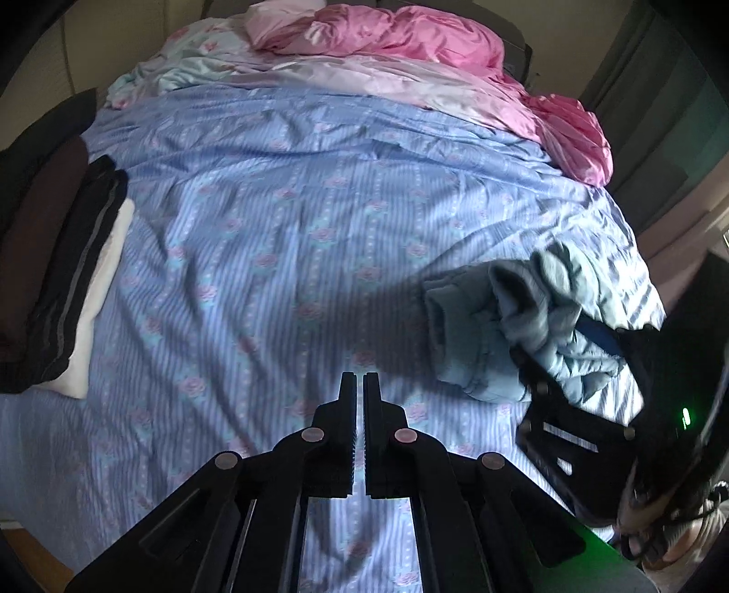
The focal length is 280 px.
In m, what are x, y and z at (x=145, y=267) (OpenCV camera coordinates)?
(-0.228, -0.045, 0.231)

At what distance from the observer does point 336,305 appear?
0.847 feet

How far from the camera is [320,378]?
0.23 m

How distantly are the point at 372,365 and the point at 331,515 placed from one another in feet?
0.46

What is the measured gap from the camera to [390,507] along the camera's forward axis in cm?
20.0

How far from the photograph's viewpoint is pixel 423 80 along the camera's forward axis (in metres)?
0.42

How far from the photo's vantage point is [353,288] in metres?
0.27

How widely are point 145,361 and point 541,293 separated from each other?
0.34 meters

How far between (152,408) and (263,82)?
21.51 inches

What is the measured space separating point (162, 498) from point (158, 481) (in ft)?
0.06

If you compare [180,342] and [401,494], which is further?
[180,342]

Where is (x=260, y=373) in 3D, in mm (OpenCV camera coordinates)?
(-84, 53, 223)

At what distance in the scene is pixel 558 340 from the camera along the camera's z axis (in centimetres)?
16.7

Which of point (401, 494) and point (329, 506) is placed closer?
point (401, 494)

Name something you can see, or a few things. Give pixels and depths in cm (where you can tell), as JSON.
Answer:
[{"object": "pants", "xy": [501, 329], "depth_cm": 19.5}, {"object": "crumpled pink duvet", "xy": [410, 41]}]

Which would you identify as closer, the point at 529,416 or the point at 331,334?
the point at 529,416

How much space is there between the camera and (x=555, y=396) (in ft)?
0.41

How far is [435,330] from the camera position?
0.23 metres
